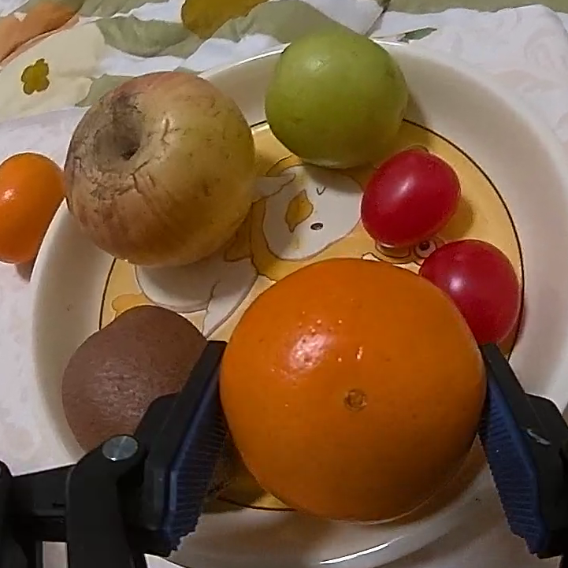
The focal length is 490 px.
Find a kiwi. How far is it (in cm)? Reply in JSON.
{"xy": [144, 353], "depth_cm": 12.3}
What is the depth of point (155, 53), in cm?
64.8
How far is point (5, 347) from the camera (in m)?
0.190
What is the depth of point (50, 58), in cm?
66.7
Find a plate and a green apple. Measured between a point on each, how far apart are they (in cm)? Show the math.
Plate: at (525, 200), depth ~ 15.7 cm
Green apple: at (337, 97), depth ~ 15.9 cm
Difference in the image plane ~ 7.3 cm
Depth difference = 15.9 - 15.7 = 0.2 cm
Distance = sqrt(difference in the image plane**2 + depth difference**2) = sqrt(7.3**2 + 0.2**2) = 7.3 cm
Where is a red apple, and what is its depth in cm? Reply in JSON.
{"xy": [161, 157], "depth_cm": 14.0}
